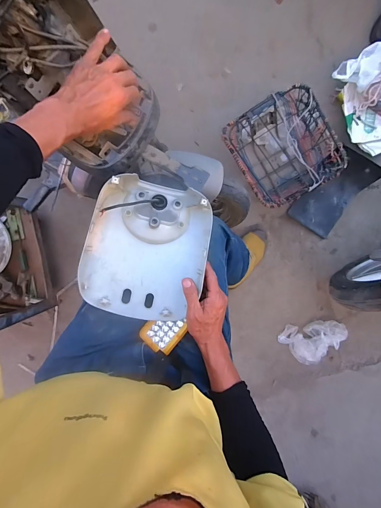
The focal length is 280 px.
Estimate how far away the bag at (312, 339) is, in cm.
106.2
